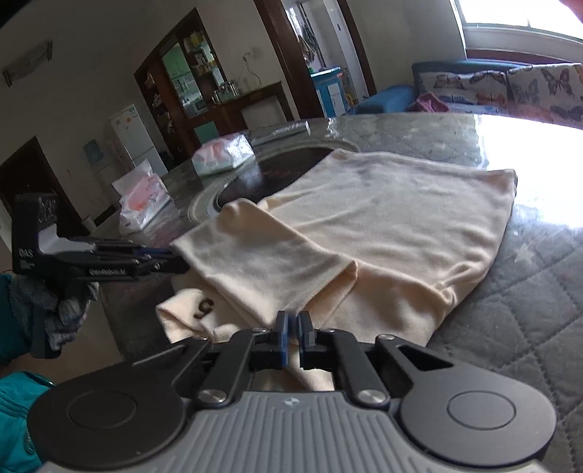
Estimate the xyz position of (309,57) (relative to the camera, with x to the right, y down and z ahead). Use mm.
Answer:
(255, -2711, 3043)

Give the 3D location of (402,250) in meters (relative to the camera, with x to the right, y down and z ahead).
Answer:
(0.090, -0.002, 0.207)

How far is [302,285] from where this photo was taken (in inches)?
7.06

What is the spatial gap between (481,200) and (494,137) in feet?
0.721

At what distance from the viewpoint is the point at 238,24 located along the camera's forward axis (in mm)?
1931

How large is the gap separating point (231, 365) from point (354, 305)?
11.8 cm

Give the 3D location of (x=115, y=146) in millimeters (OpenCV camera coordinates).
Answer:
(-2702, -1636, 3302)

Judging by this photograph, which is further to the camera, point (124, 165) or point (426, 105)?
point (124, 165)

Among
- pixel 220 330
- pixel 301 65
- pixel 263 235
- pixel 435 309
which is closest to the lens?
pixel 435 309

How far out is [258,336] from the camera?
9.7 centimetres

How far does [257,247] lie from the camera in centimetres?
24.9

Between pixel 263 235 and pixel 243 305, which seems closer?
pixel 243 305

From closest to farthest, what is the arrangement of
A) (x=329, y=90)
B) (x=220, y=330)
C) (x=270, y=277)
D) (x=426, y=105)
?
(x=220, y=330) → (x=270, y=277) → (x=426, y=105) → (x=329, y=90)

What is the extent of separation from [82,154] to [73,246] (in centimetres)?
451.6

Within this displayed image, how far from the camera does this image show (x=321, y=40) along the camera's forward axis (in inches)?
126.45

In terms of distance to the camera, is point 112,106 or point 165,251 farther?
point 112,106

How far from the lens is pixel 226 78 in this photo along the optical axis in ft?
8.252

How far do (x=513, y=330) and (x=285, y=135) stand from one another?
64.4 cm

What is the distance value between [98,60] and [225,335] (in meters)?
5.126

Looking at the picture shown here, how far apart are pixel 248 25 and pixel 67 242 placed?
9.022ft

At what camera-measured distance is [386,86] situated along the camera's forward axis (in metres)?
1.690

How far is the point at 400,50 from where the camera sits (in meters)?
1.417

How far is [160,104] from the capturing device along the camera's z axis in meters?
3.595
